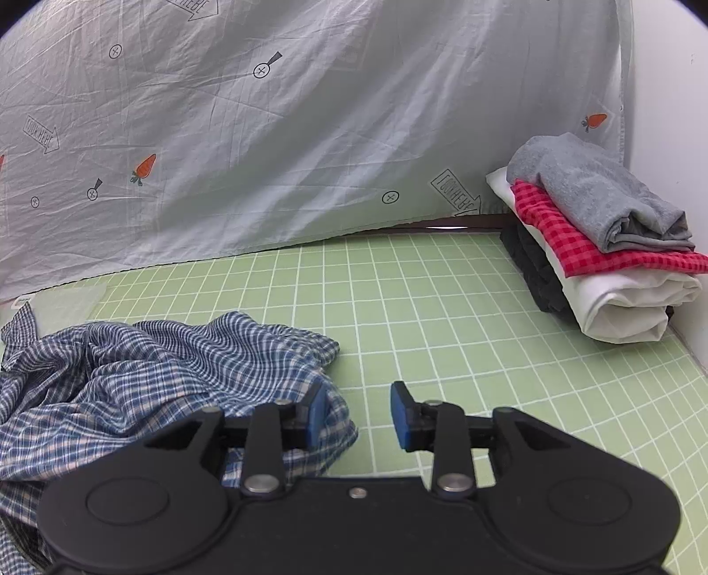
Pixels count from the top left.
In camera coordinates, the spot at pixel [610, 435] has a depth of 9.5 inches.
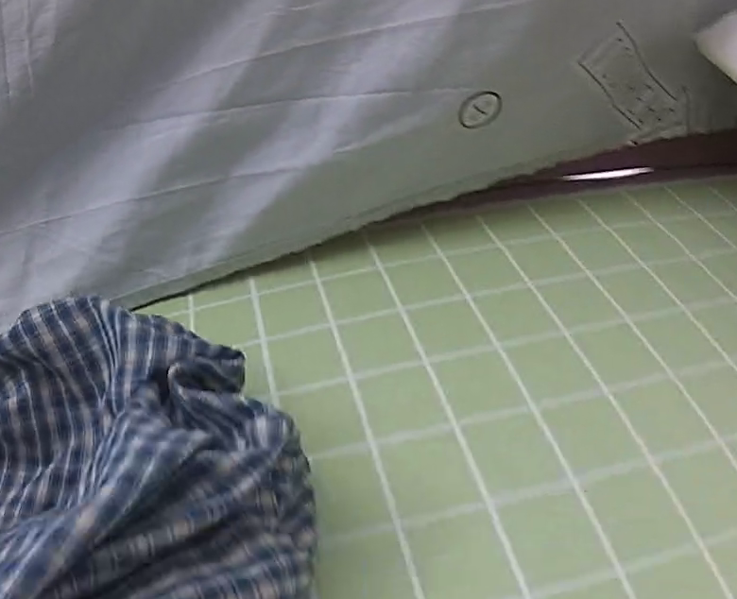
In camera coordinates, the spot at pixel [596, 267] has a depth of 15.3 inches.
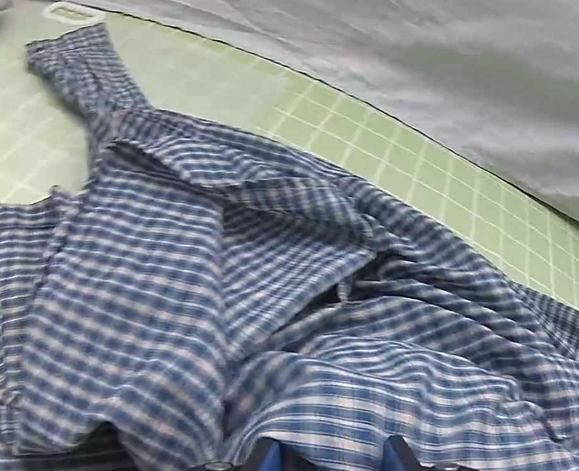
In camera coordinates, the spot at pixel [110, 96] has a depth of 15.5 inches.
